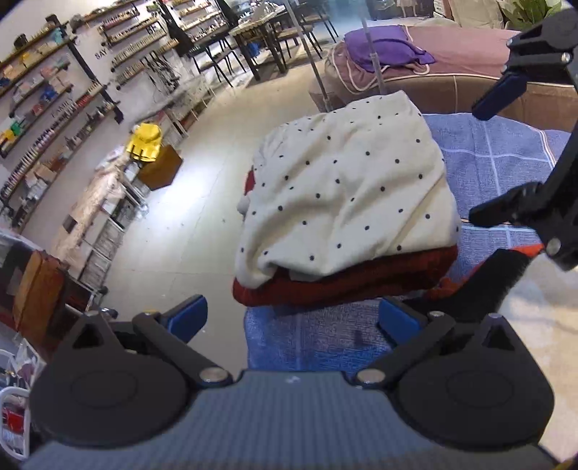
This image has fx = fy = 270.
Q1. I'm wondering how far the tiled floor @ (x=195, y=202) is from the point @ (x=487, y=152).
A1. About 69.0 in.

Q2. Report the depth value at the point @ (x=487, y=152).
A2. About 16.9 in.

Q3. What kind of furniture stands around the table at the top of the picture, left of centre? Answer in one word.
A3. Chairs

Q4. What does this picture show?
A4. A robot gripper is held over a blue fabric surface with a folded spotted white cloth and a dark red cloth on it, in a room with shelves, a table and chairs in the background.

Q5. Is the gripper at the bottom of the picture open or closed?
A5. The gripper is open.

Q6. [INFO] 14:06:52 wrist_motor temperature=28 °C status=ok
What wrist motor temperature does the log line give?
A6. 28 °C

